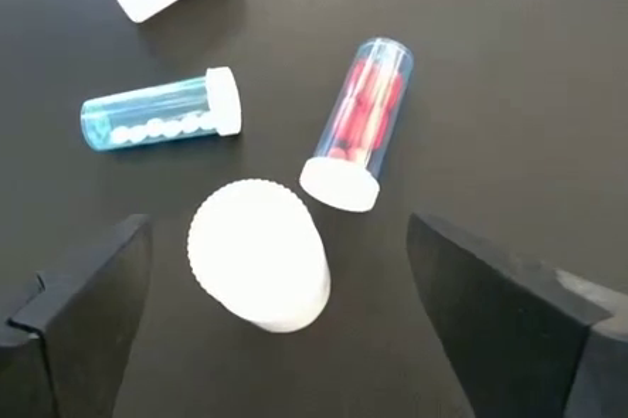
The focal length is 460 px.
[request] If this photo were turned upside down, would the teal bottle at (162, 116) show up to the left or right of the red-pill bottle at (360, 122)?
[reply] right
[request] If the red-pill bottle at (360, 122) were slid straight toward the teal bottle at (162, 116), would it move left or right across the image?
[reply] left
